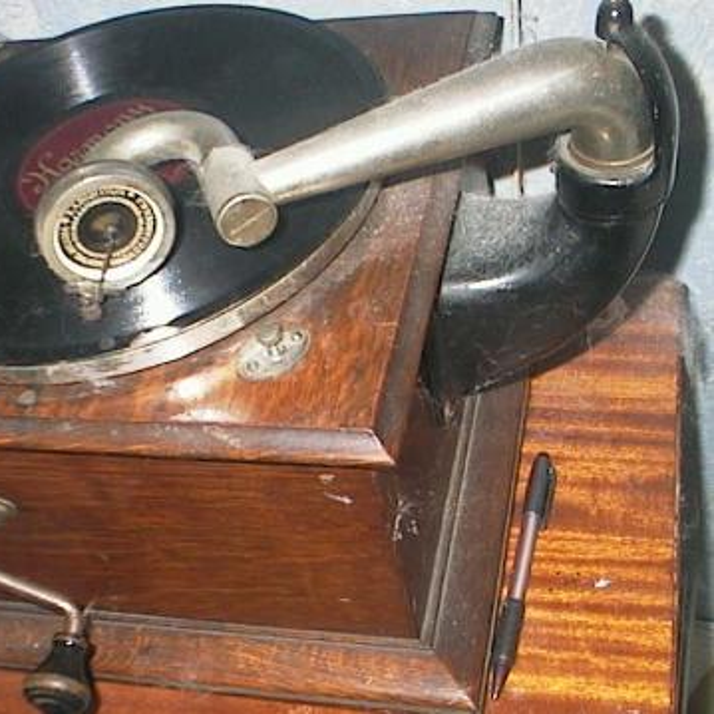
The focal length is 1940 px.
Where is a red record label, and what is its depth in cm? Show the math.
Pixel: (76, 144)
Edges: (16, 185), (168, 100)
Size in the image = √((168 − 16)² + (185 − 100)²) = 174 px
Physical size ≈ 8.4 cm
Depth = focal length × physical size / size in the image = 1940 × 8.4 / 174 = 93.7 cm
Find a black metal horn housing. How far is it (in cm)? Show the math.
Pixel: (549, 253)
Edges: (446, 396), (669, 74)
Size in the image = √((669 − 446)² + (396 − 74)²) = 392 px
Physical size ≈ 17.8 cm
Depth = focal length × physical size / size in the image = 1940 × 17.8 / 392 = 88.1 cm
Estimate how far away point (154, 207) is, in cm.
84.6
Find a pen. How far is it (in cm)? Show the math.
Pixel: (522, 571)
Edges: (494, 697), (545, 454)
Size in the image = √((545 − 494)² + (697 − 454)²) = 248 px
Physical size ≈ 11.9 cm
Depth = focal length × physical size / size in the image = 1940 × 11.9 / 248 = 93.1 cm
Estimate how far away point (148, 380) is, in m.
0.84
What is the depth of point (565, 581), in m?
0.93
